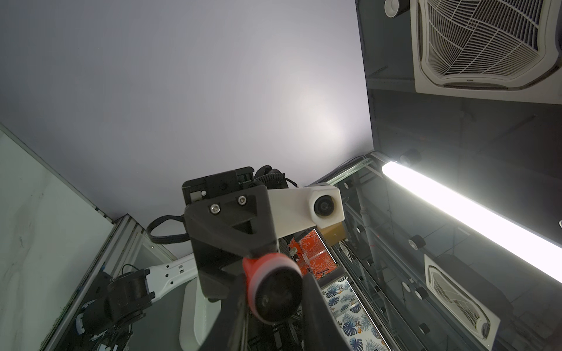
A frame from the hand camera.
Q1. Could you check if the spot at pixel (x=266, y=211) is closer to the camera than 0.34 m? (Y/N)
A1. Y

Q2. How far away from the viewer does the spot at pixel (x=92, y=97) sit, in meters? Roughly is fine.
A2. About 0.52 m from the camera.

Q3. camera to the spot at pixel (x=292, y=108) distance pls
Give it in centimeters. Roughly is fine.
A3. Looks like 68 cm.

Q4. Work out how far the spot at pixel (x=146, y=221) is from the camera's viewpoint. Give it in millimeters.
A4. Roughly 702 mm from the viewpoint.

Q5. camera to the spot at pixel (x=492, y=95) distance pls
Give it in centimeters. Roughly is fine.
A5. About 134 cm from the camera.

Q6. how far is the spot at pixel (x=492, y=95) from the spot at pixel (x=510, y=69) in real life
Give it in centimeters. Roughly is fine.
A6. Best guess: 21 cm.

